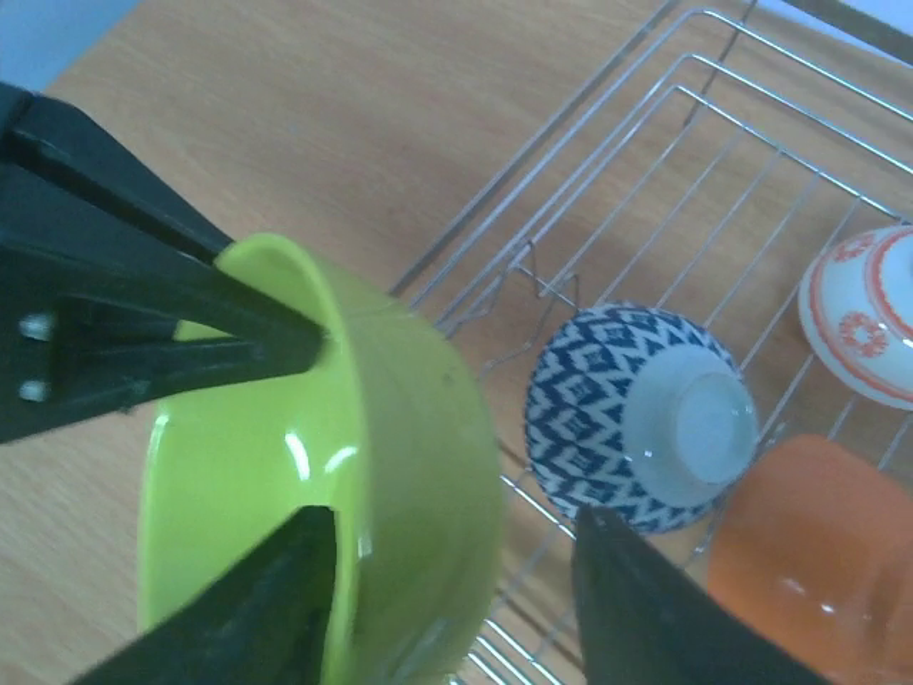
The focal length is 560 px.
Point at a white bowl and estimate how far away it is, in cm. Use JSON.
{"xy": [858, 286], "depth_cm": 31.2}
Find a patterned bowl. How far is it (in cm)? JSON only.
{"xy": [642, 420], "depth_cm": 22.6}
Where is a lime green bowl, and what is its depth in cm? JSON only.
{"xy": [378, 435], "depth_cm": 8.3}
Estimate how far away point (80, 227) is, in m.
0.109
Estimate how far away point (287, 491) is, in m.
0.176
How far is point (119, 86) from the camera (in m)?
0.454
